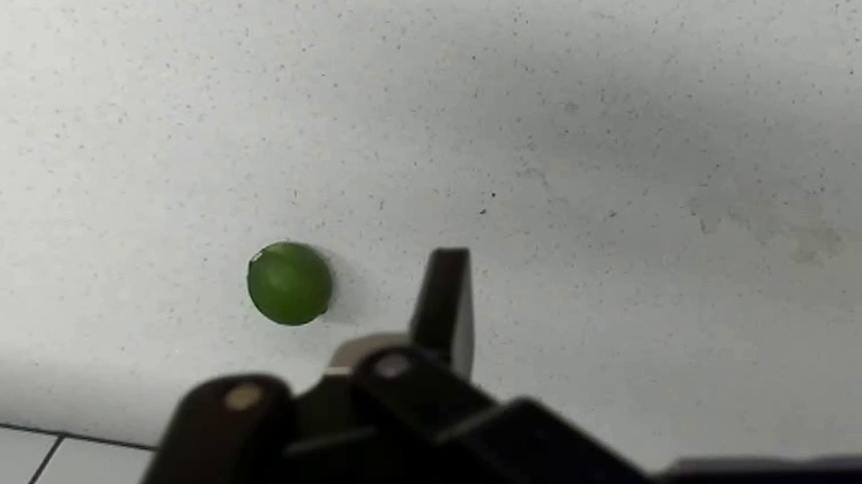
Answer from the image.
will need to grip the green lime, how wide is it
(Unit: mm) From the image, the width of the green lime is estimated at 64 mm.
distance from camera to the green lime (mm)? In this image, the depth of the green lime is roughly 626 mm.
